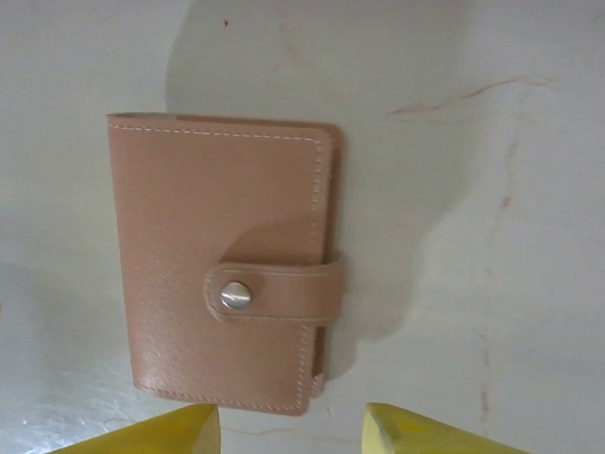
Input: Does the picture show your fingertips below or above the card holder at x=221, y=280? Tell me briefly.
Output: In the picture, the fingertips are below the card holder at x=221, y=280.
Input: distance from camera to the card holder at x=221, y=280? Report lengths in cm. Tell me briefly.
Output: I'd say 14.4 cm.
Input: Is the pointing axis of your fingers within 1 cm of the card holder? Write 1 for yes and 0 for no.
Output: 0
